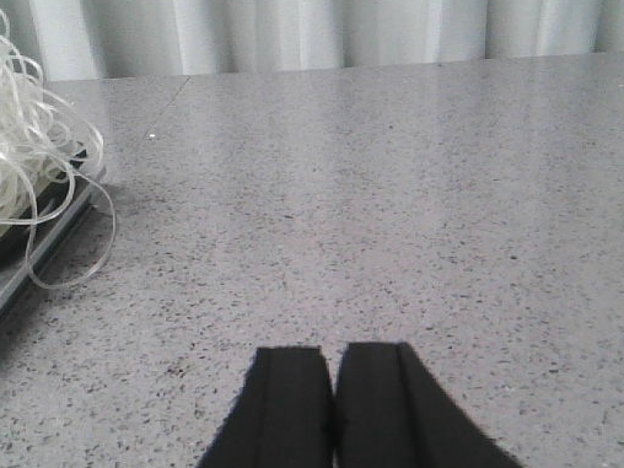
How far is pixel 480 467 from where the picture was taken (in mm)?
71

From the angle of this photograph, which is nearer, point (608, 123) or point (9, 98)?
point (9, 98)

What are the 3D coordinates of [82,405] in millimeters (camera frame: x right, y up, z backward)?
(-84, -63, -226)

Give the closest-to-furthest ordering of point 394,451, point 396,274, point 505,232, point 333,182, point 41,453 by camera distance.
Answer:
point 394,451 → point 41,453 → point 396,274 → point 505,232 → point 333,182

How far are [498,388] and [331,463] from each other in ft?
0.52

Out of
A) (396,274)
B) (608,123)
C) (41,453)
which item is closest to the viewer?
(41,453)

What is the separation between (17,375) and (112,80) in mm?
482

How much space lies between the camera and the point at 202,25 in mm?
654

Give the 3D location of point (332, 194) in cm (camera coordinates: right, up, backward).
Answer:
(1.3, 2.4, -37.4)

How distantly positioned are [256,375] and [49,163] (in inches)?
11.24

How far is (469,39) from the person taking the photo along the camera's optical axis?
2.177 feet

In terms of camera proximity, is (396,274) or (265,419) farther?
(396,274)

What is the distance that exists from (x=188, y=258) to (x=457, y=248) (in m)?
0.14

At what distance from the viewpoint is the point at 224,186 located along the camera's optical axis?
0.39m

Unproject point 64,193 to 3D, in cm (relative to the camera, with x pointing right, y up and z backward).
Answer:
(-13.4, 2.2, -33.1)

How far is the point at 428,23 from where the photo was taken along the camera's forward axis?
25.73 inches

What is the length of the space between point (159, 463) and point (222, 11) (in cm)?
56.3

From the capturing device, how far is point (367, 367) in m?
0.10

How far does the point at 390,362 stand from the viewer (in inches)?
3.92

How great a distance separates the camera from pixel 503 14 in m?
0.66

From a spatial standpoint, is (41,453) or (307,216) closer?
(41,453)

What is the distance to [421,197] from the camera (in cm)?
36.5

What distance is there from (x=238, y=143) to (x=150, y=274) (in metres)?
0.19
